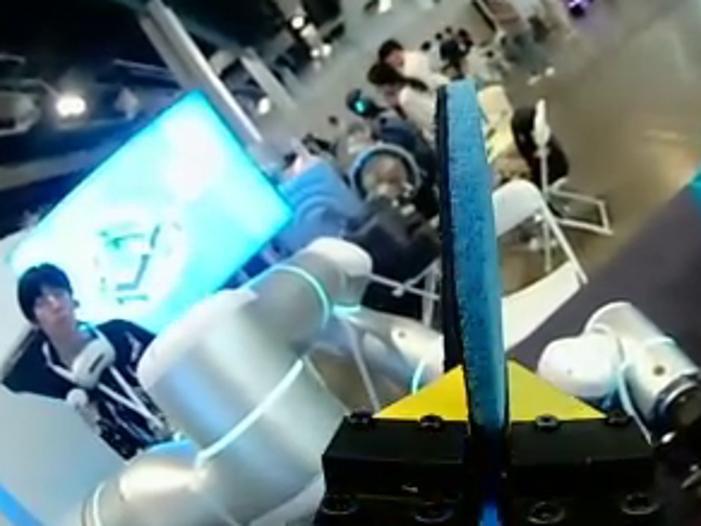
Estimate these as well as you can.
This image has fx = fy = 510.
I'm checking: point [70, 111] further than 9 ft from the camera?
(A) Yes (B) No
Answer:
A
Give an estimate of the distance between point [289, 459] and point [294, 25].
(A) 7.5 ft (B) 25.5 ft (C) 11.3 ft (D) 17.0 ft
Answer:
B
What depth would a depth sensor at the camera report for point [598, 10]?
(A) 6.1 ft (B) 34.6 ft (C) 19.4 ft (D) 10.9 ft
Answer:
C
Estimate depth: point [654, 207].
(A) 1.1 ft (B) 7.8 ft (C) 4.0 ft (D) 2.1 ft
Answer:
B
